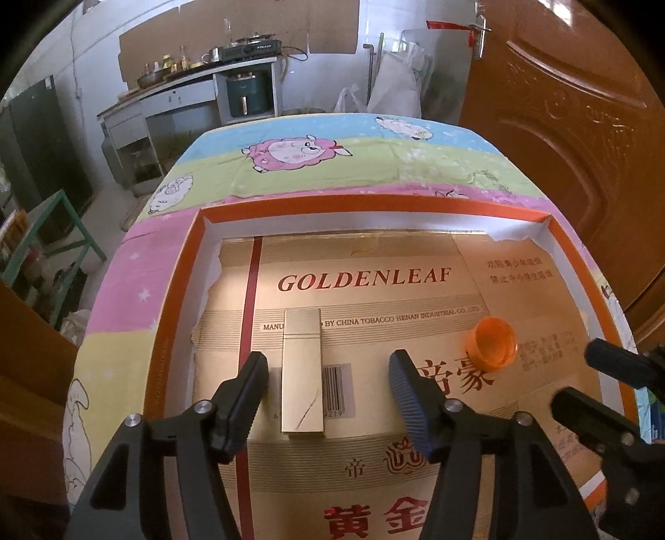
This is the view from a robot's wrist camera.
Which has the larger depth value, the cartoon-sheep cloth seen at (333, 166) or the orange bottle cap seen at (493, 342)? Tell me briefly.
I'd go with the cartoon-sheep cloth.
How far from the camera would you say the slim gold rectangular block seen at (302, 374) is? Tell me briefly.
Maybe 101 mm.
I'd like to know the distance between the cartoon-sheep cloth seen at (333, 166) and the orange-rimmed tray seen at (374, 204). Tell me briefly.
Estimated: 114 mm.
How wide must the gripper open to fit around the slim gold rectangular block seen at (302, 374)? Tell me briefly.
Probably around 17 mm.
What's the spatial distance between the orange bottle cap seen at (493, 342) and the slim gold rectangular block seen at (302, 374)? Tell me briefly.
Roughly 105 mm in a straight line.
